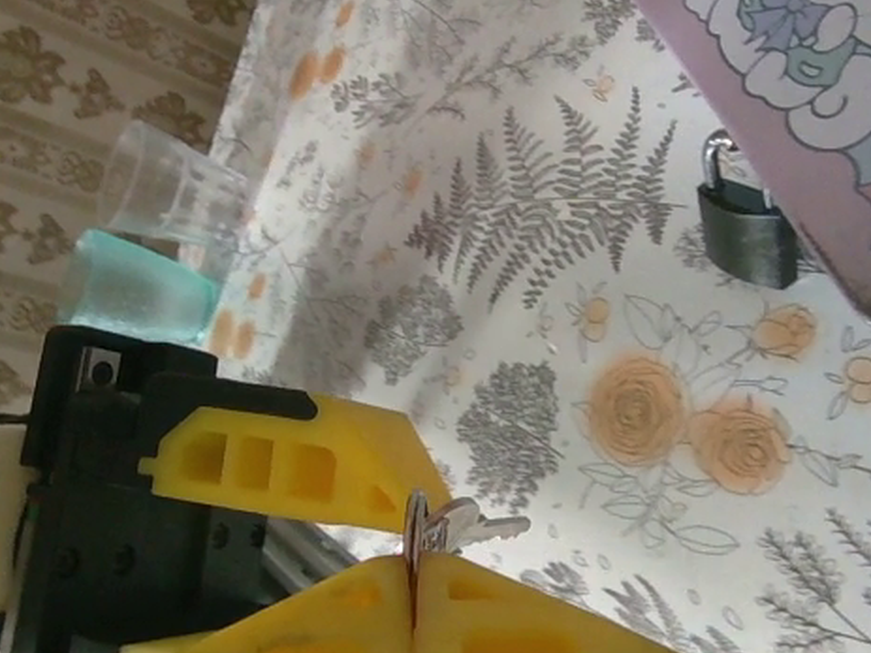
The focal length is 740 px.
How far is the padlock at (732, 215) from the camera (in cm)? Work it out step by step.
Real size ≈ 4.2 cm
Edges: (704, 174), (781, 288)
Size in the image = √((781 - 704)² + (288 - 174)²) = 138 px
Depth = focal length · real size / size in the image = 740 · 4.2 / 138 = 22.5 cm
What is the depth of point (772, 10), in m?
0.175
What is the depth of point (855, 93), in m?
0.155
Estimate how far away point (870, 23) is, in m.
0.156
